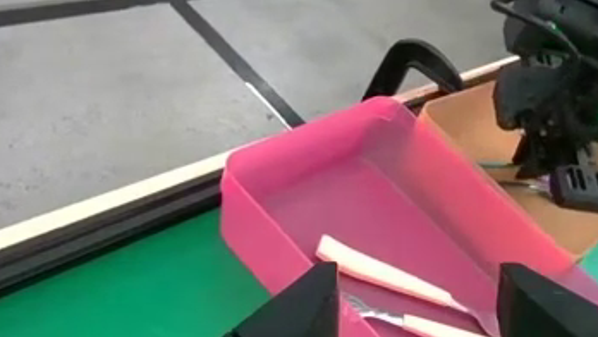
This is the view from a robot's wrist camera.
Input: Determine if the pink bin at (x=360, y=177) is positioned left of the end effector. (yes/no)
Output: yes
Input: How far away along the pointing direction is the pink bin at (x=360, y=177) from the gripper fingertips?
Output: 0.369 m
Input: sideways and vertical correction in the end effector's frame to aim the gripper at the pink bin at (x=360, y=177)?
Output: 0.019 m left; 0.101 m down
